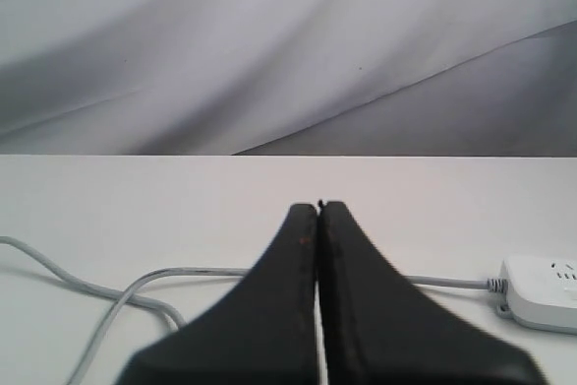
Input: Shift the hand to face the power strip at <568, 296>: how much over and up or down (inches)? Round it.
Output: Right: 8 inches and down: 8 inches.
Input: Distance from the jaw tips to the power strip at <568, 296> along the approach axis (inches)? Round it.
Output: Roughly 9 inches.
